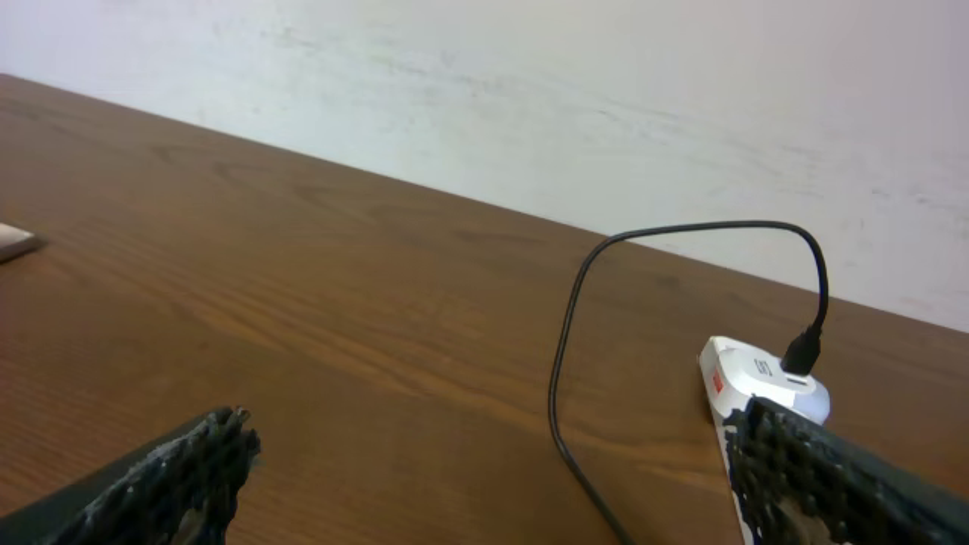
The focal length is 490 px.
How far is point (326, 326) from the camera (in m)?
0.376
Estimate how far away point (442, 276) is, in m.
0.464
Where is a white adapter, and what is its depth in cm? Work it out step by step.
Pixel: (742, 370)
Endpoints: (711, 406), (817, 380)
Apparent size = sqrt((817 - 711)^2 + (406 - 380)^2) = 109 px
Real size: about 7.2 cm
Depth = focal length * real size / apparent size = 490 * 7.2 / 109 = 32.4 cm
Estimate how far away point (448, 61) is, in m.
0.560
